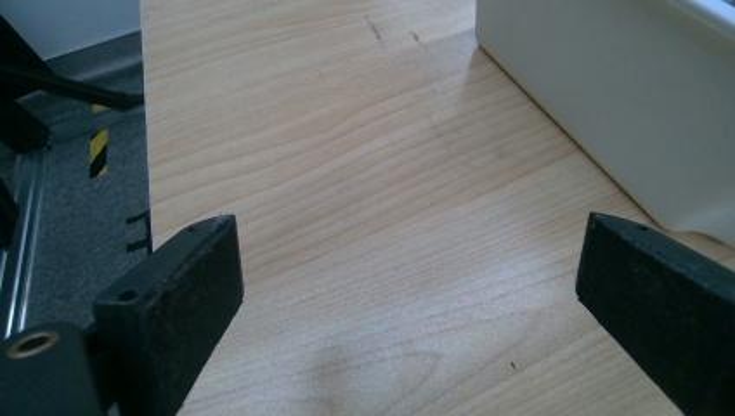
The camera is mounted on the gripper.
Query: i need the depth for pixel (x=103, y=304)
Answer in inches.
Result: Roughly 2.3 in from the viewpoint.
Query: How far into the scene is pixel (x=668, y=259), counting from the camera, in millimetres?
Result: Around 72 mm.
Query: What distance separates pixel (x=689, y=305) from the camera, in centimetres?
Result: Estimated at 6.6 cm.
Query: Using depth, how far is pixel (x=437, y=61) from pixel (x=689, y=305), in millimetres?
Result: I'd say 185 mm.
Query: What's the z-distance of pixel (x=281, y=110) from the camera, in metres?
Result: The camera is 0.213 m from pixel (x=281, y=110).
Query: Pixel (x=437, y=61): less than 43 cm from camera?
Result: yes
